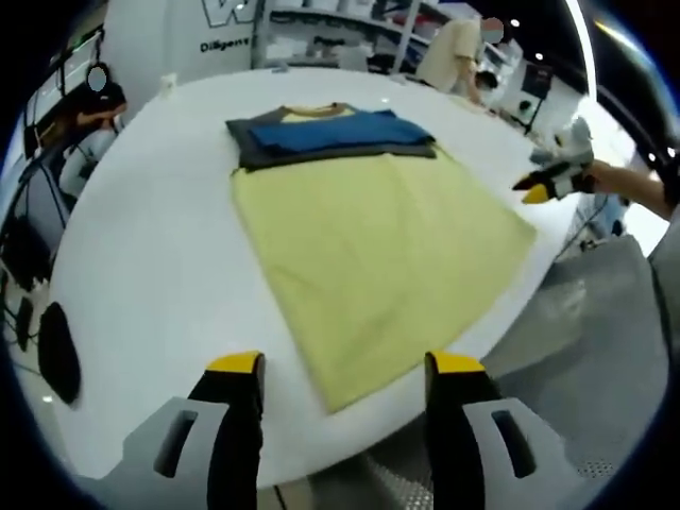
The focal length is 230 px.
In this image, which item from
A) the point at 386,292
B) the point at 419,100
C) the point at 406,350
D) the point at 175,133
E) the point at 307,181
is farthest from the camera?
the point at 419,100

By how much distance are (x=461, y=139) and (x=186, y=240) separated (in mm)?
593

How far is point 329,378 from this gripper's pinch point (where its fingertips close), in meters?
0.03

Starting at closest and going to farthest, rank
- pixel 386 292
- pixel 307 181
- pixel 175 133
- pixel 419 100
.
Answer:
pixel 386 292, pixel 307 181, pixel 175 133, pixel 419 100

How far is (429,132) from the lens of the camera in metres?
0.43

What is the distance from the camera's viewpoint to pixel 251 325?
140mm

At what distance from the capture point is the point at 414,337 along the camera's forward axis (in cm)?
15.4

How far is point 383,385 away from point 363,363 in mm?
20

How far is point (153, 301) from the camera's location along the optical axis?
130 millimetres

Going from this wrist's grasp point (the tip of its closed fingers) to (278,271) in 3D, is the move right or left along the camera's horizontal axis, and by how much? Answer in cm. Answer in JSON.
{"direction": "left", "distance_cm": 4.7}

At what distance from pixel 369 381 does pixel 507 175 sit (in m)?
0.52

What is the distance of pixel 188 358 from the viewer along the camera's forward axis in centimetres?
11.6

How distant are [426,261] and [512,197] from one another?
0.31 meters

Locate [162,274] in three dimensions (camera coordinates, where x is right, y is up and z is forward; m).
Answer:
(-0.153, -0.015, 0.144)

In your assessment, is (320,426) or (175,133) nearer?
(320,426)

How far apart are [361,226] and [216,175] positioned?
0.18 metres

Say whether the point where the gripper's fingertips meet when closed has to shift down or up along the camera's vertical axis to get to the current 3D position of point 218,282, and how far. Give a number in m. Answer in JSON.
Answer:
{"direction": "up", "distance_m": 0.031}

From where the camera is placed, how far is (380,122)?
362mm

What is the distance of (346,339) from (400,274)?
0.07 m

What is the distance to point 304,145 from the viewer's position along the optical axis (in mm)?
264

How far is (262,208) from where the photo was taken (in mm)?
199

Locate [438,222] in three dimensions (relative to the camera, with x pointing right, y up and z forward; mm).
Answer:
(103, 37, 233)

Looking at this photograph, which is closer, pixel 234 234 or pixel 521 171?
pixel 234 234

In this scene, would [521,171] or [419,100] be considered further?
[419,100]

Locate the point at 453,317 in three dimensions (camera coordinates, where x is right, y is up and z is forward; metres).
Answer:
(0.090, -0.050, 0.169)

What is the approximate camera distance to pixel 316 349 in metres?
0.14

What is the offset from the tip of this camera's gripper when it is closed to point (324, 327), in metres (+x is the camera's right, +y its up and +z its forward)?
(-0.011, 0.002, 0.024)
